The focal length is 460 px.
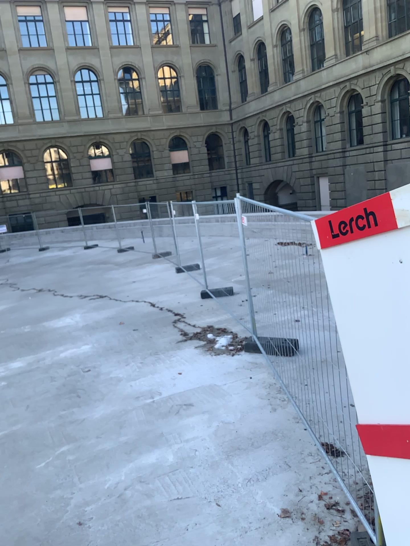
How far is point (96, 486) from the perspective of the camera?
11.7 ft

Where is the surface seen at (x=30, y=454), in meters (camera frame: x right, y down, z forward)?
(-1.57, 1.69, 4.11)

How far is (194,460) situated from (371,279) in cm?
248

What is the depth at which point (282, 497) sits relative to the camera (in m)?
3.27

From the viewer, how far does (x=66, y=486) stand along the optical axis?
3.62m

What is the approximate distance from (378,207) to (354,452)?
8.32 ft

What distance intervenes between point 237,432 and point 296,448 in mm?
548

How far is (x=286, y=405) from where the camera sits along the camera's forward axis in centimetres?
445

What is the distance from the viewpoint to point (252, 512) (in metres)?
3.16

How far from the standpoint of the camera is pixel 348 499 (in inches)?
124

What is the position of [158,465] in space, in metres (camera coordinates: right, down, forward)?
(-0.38, 1.62, 3.74)

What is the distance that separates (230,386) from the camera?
4.89m

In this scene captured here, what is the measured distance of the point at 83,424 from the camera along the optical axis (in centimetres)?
449

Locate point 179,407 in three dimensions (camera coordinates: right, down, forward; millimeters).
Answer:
(-247, 1409, 4578)

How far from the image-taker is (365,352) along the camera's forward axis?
80.6 inches
